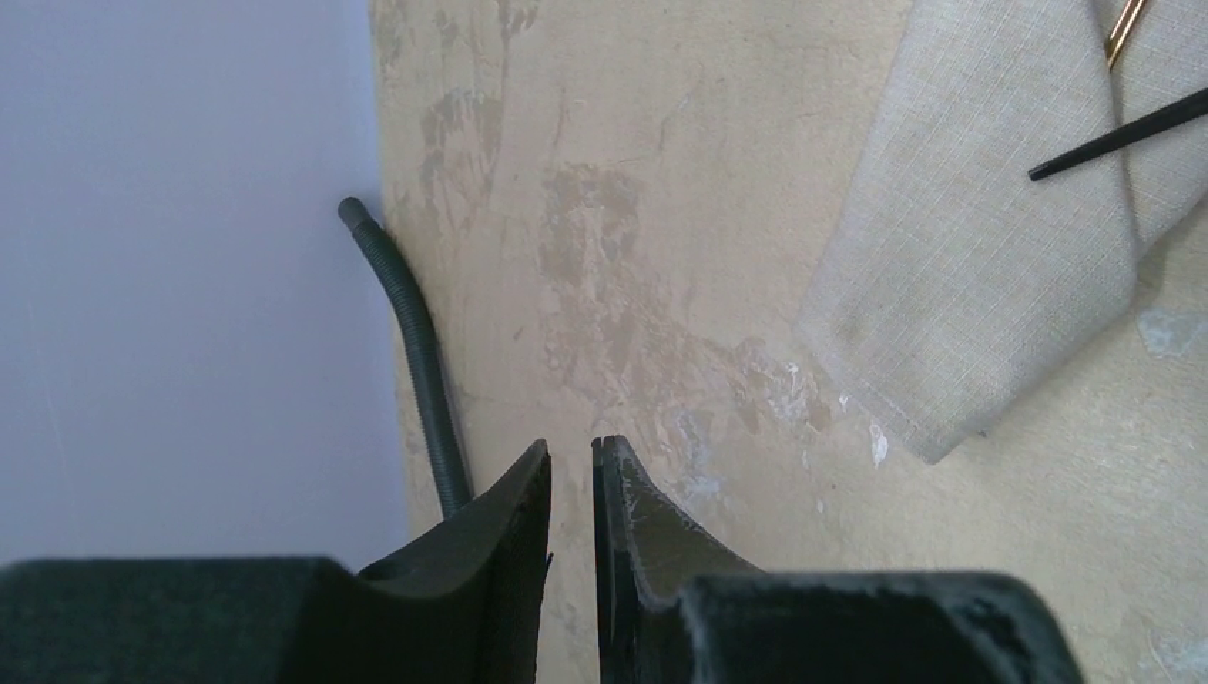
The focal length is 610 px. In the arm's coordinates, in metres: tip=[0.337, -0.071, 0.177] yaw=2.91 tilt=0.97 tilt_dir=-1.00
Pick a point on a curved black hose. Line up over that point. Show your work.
Curved black hose: pixel (375, 242)
Spot straight below the gripper: (831, 364)
Error right in the image: about -0.400 m
Error up in the image: about 0.030 m
Image right, in the arm's axes = (cos(yaw), sin(yaw)) = (cos(2.91), sin(2.91)) = (-0.973, 0.230)
Image up, in the arm's axes = (-sin(yaw), cos(yaw)) = (-0.230, -0.973)
Move = error right * image right + error up * image up = -0.400 * (-0.973, 0.230) + 0.030 * (-0.230, -0.973) = (0.382, -0.121) m
Goal = tip + move = (0.337, -0.071) + (0.382, -0.121) = (0.719, -0.192) m
Distance to move = sqrt(0.382^2 + (-0.121)^2) = 0.401 m
Lined up before moving (within 0.02 m)? 0.401 >= 0.02, so no
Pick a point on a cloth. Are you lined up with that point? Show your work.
Cloth: pixel (975, 274)
Spot straight below the gripper: (831, 364)
Error right in the image: about 0.044 m
Error up in the image: about 0.037 m
Image right, in the arm's axes = (cos(yaw), sin(yaw)) = (cos(2.91), sin(2.91)) = (-0.973, 0.230)
Image up, in the arm's axes = (-sin(yaw), cos(yaw)) = (-0.230, -0.973)
Move = error right * image right + error up * image up = 0.044 * (-0.973, 0.230) + 0.037 * (-0.230, -0.973) = (-0.051, -0.026) m
Goal = tip + move = (0.337, -0.071) + (-0.051, -0.026) = (0.286, -0.097) m
Distance to move = sqrt((-0.051)^2 + (-0.026)^2) = 0.057 m
Lined up (within 0.02 m)? 0.057 >= 0.02, so no
